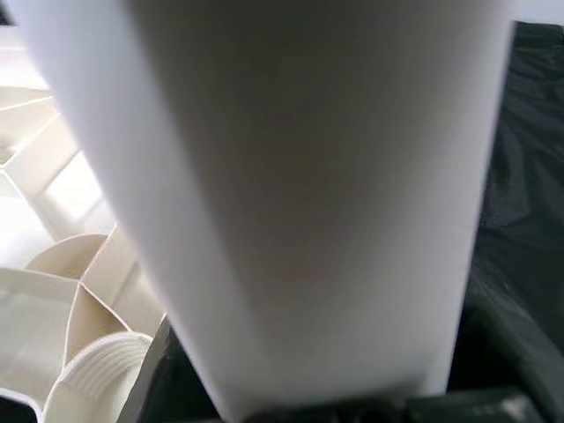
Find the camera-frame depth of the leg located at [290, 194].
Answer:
50 millimeters
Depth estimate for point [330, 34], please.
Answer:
42 millimeters
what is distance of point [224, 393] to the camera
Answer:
60 millimeters
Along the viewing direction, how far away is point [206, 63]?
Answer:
44 millimeters
